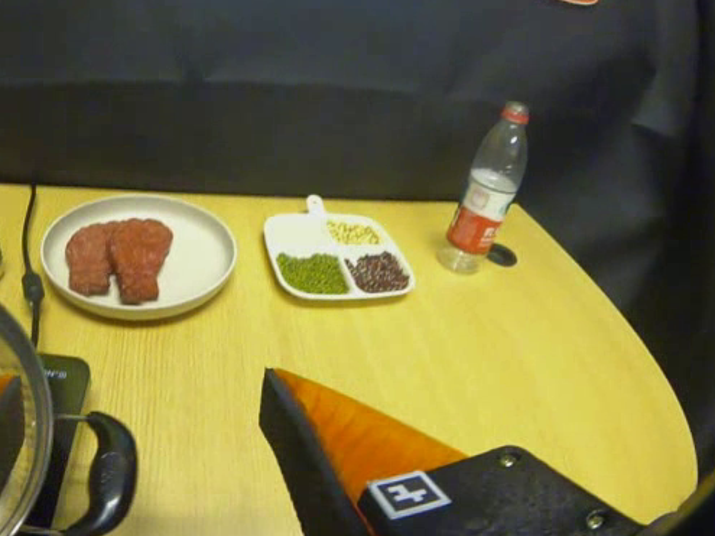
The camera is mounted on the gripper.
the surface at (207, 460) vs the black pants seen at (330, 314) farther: not in the image
the pale wooden table seen at (452, 370) depth estimate: 44.8cm
